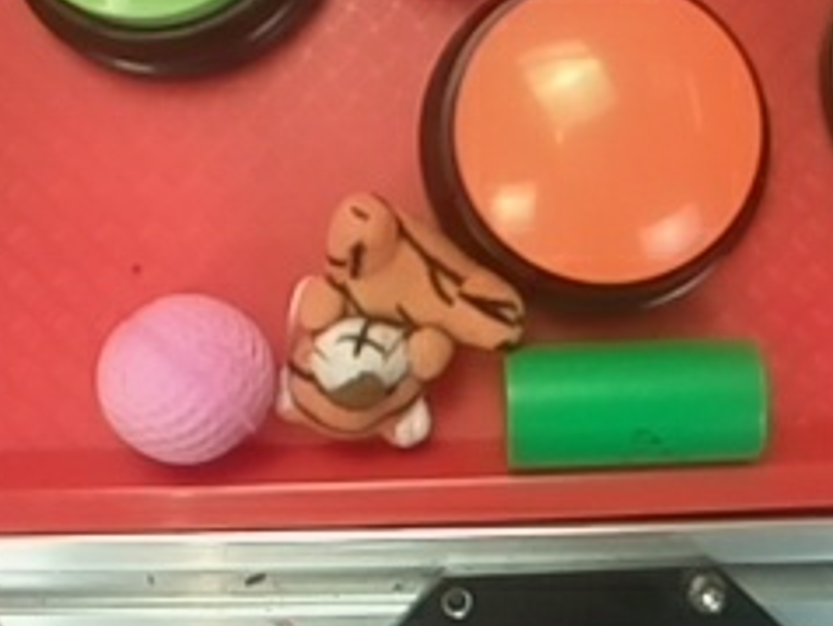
Prompt: If the tiger toy is struck on the side facing away from the pink ball, which way does it get knocked from the camera's view, right or left?
Response: left

Prompt: Dragging the mouse pointer from the tiger toy to the pink ball in this image, which way would it move, right or left?
Response: left

